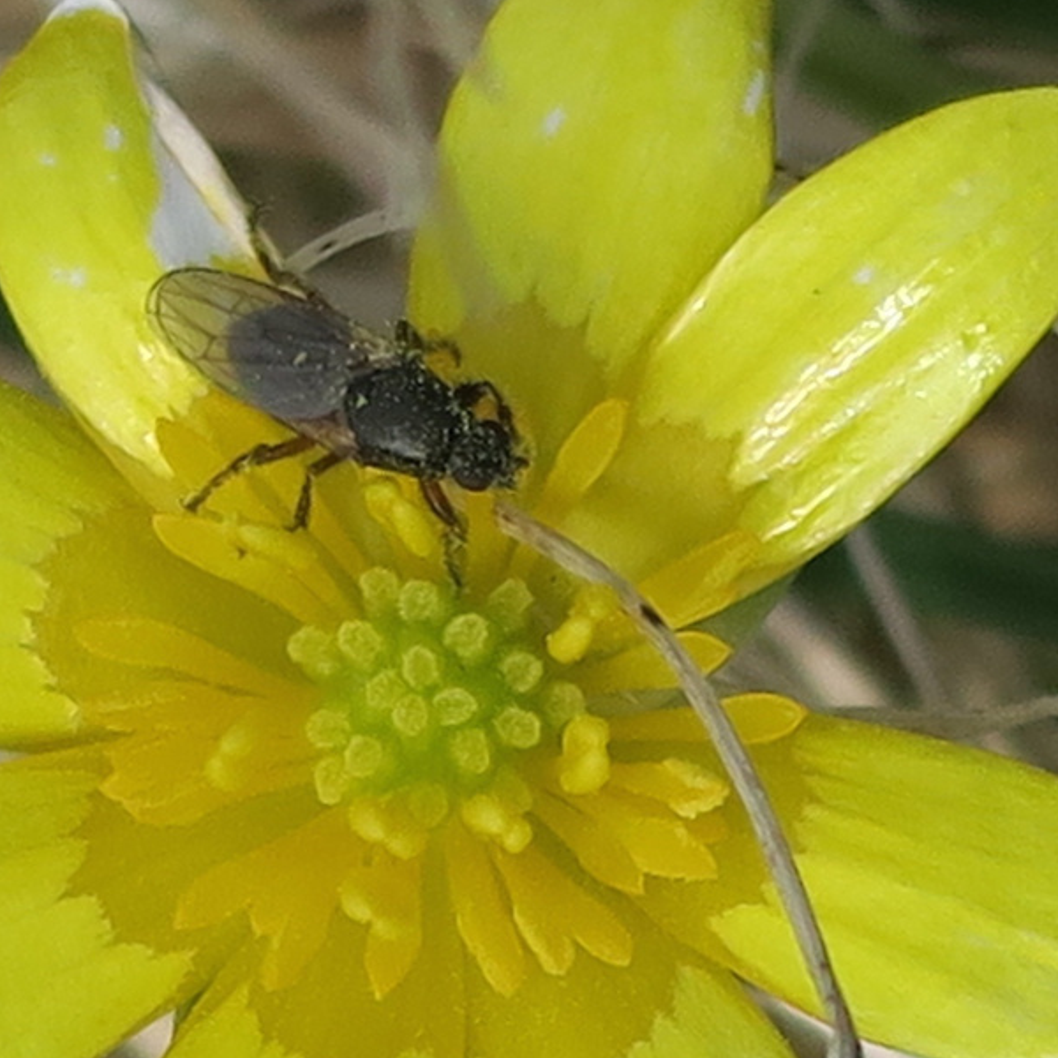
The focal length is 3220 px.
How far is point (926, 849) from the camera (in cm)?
5.2
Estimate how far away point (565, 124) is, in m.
0.053
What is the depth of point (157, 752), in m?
0.052
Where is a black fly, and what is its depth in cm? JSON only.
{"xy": [339, 390], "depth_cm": 5.3}
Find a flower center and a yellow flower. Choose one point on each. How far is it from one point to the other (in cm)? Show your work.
Flower center: pixel (413, 748), depth ≈ 5.4 cm
Yellow flower: pixel (394, 729), depth ≈ 5.4 cm
Difference in the image plane ≈ 0.0 cm
Depth difference = 5.4 − 5.4 = 0.0 cm
Distance = √(difference in the image plane² + depth difference²) = √(0.0² + 0.0²) = 0.0 cm
